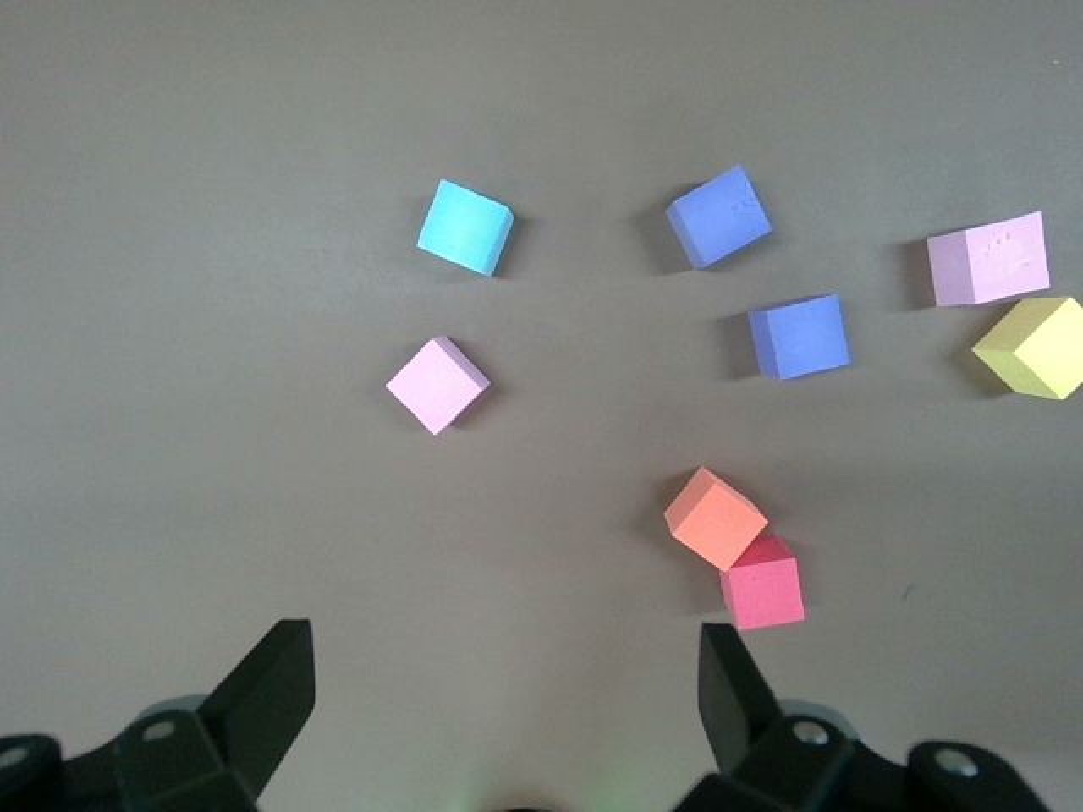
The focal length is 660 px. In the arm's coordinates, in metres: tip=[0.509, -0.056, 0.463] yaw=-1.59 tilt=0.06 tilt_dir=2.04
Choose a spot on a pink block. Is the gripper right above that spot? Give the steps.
Pink block: at (437, 384)
Spot straight below the gripper: (561, 421)
Error right in the picture ≈ -0.105 m
Error up in the picture ≈ 0.042 m
Picture right, in the arm's axes = (cos(yaw), sin(yaw)) = (cos(-1.59), sin(-1.59)) = (-0.019, -1.000)
Picture up, in the arm's axes = (-sin(yaw), cos(yaw)) = (1.000, -0.019)
Move = error right · picture right + error up · picture up = -0.105 · (-0.019, -1.000) + 0.042 · (1.000, -0.019) = (0.044, 0.104) m
Target = tip + move = (0.509, -0.056) + (0.044, 0.104) = (0.553, 0.048) m
Distance to move = √(0.044² + 0.104²) = 0.113 m
Lined up (within 0.02 m)? 0.113 ≥ 0.02, so no
